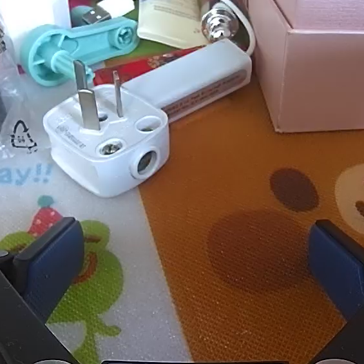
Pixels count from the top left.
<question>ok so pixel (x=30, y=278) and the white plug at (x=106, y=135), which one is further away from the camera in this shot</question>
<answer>The white plug at (x=106, y=135)</answer>
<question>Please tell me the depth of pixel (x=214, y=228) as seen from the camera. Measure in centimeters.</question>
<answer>17.6 cm</answer>
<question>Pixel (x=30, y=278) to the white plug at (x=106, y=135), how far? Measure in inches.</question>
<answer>3.1 in</answer>
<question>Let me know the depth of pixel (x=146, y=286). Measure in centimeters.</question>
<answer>15.8 cm</answer>
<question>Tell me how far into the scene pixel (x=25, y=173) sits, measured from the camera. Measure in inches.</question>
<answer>7.7 in</answer>
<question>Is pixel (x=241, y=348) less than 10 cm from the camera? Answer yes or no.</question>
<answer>No</answer>
